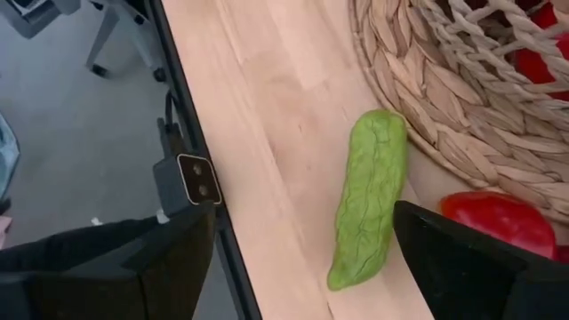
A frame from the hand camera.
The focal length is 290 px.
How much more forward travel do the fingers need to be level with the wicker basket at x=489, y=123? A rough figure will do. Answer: roughly 10 centimeters
